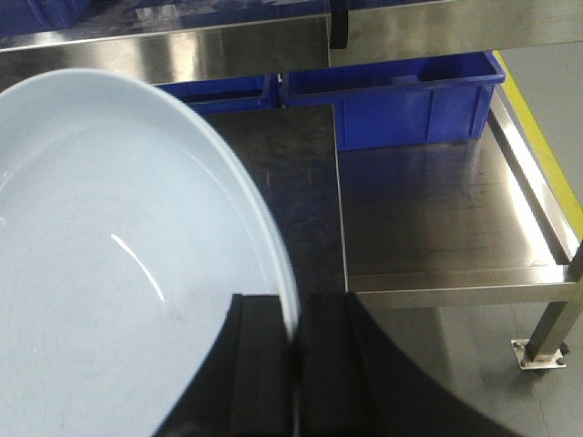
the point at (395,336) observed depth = 117.1 centimeters
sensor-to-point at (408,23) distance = 46.7 centimeters
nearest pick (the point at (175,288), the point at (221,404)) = the point at (221,404)
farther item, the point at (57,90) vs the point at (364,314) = the point at (57,90)
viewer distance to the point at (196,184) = 15.2 centimeters
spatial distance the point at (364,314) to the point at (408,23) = 43.2 centimeters
